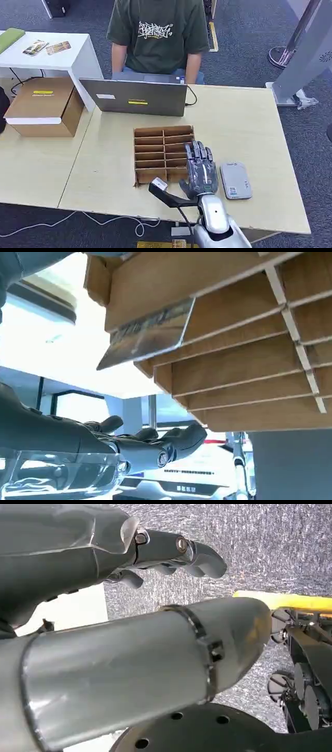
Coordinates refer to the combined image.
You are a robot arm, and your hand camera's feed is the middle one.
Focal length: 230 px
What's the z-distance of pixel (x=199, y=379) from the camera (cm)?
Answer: Approx. 18.2 centimetres.
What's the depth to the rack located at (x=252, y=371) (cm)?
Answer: Approx. 15.7 centimetres.
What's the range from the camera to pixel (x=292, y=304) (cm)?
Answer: Approx. 10.7 centimetres.
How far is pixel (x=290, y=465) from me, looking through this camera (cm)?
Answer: Approx. 25.9 centimetres.
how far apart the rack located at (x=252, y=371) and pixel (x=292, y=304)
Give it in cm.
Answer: Approx. 5.8 centimetres.
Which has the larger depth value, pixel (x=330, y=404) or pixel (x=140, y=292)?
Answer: Pixel (x=330, y=404).
